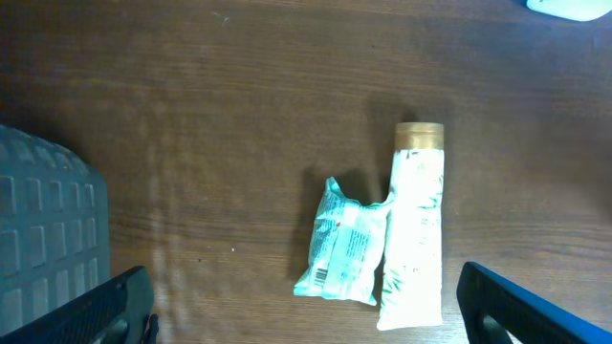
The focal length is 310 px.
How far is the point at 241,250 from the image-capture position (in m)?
0.335

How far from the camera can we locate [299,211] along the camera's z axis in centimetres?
34.0

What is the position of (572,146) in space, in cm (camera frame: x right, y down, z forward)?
(30.9, -3.0, 35.8)

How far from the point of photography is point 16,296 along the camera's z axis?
0.615 feet

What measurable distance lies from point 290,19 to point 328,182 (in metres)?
0.194

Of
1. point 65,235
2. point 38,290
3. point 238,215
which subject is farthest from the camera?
point 238,215

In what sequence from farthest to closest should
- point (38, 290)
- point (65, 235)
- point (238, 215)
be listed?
1. point (238, 215)
2. point (65, 235)
3. point (38, 290)

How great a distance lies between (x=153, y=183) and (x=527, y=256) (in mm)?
424

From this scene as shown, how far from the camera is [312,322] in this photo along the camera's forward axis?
0.333m

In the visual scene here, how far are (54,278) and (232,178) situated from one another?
170 mm

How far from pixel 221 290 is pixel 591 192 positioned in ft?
1.423

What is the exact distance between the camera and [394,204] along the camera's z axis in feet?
1.028

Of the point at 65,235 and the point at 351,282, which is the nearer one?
the point at 65,235

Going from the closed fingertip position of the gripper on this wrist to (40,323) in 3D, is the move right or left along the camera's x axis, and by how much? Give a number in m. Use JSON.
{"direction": "left", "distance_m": 0.054}

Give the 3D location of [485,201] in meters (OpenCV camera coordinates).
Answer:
(0.202, 0.032, 0.350)

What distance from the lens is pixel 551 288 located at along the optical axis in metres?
0.346

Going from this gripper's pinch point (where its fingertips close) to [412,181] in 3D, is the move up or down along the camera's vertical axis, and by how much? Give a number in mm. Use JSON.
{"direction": "up", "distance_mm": 25}

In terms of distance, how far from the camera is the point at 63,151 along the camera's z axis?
0.276m

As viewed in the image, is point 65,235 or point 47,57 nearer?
point 65,235

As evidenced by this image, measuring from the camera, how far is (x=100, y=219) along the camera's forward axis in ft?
1.024

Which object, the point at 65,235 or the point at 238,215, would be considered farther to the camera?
the point at 238,215

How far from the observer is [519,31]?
36.5 cm

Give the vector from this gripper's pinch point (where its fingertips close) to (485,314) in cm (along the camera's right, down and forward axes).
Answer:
(4.7, 0.3, -1.6)

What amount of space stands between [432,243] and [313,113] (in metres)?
0.185

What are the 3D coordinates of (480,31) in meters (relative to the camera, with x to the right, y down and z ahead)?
(0.205, -0.167, 0.363)

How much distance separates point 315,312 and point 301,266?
0.171 ft

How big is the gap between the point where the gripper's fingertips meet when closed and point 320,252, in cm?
21.9
